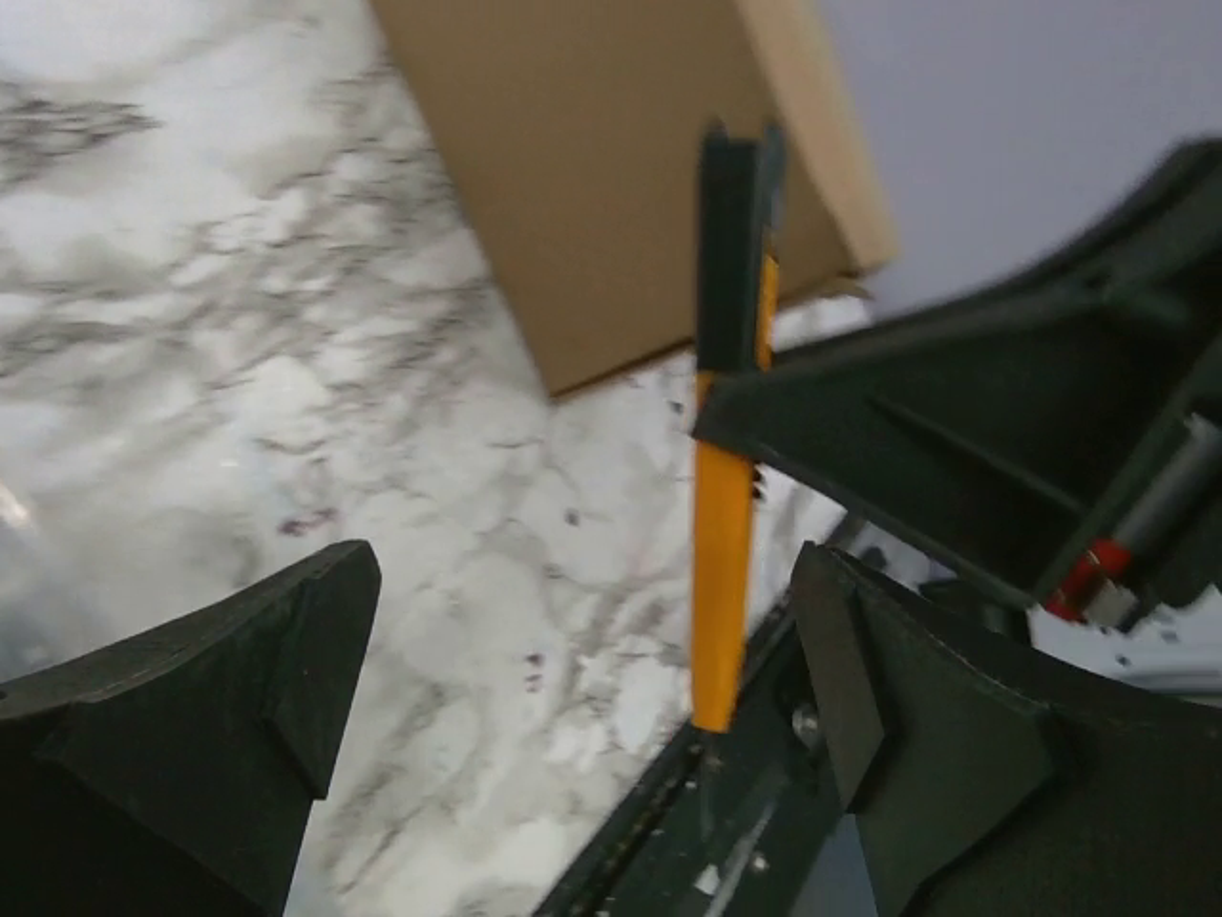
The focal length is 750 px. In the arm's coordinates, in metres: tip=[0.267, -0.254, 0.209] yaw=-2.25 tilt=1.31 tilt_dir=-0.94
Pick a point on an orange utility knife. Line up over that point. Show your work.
Orange utility knife: pixel (739, 170)
Where the gripper would land: (245, 638)
Gap right in the image ≈ 0.012 m
Gap up in the image ≈ 0.080 m
Image right, in the arm's axes = (cos(yaw), sin(yaw)) = (cos(-2.25), sin(-2.25)) = (-0.628, -0.778)
Image up, in the arm's axes = (-sin(yaw), cos(yaw)) = (0.778, -0.628)
Move = gap right × image right + gap up × image up = 0.012 × (-0.628, -0.778) + 0.080 × (0.778, -0.628) = (0.055, -0.060) m
Goal = tip + move = (0.267, -0.254) + (0.055, -0.060) = (0.322, -0.314) m
Distance to move = √(0.055² + (-0.060)²) = 0.081 m
Lined up before the move (within 0.02 m)? 0.081 ≥ 0.02, so no
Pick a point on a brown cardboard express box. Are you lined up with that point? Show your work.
Brown cardboard express box: pixel (569, 109)
Where the gripper would land: (245, 638)
Gap right in the image ≈ 0.072 m
Gap up in the image ≈ 0.231 m
Image right, in the arm's axes = (cos(yaw), sin(yaw)) = (cos(-2.25), sin(-2.25)) = (-0.628, -0.778)
Image up, in the arm's axes = (-sin(yaw), cos(yaw)) = (0.778, -0.628)
Move = gap right × image right + gap up × image up = 0.072 × (-0.628, -0.778) + 0.231 × (0.778, -0.628) = (0.135, -0.201) m
Goal = tip + move = (0.267, -0.254) + (0.135, -0.201) = (0.402, -0.455) m
Distance to move = √(0.135² + (-0.201)²) = 0.242 m
Lined up (within 0.02 m)? 0.242 ≥ 0.02, so no
